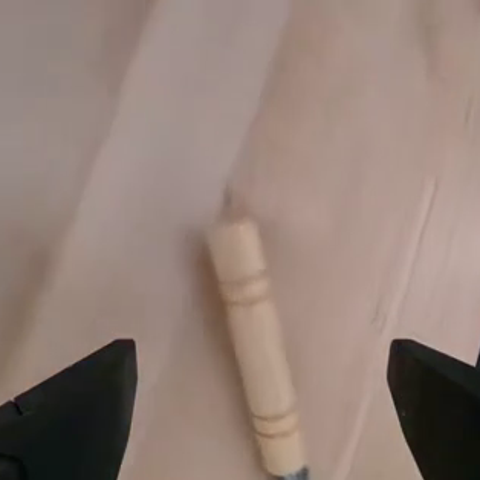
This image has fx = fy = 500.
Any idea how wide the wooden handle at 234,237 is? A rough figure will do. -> 2 centimetres
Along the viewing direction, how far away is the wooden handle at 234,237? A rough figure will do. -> 17 centimetres
